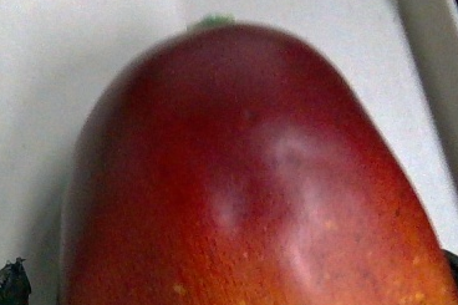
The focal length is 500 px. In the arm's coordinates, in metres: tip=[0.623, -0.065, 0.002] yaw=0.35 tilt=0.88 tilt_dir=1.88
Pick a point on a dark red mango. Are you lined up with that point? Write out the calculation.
Dark red mango: at (270, 258)
Where the gripper would land if lowered straight down: (227, 266)
Offset right in the picture: about 0.002 m
Offset up in the picture: about -0.003 m
Picture right, in the arm's axes = (cos(yaw), sin(yaw)) = (cos(0.35), sin(0.35)) = (0.939, 0.343)
Picture up, in the arm's axes = (-sin(yaw), cos(yaw)) = (-0.343, 0.939)
Move = offset right * picture right + offset up * picture up = 0.002 * (0.939, 0.343) + (-0.003) * (-0.343, 0.939) = (0.003, -0.002) m
New position = tip + move = (0.623, -0.065) + (0.003, -0.002) = (0.626, -0.067) m
Length of the move = sqrt(0.003^2 + (-0.002)^2) = 0.004 m
Lined up (within 0.02 m)? 0.004 < 0.02, so yes
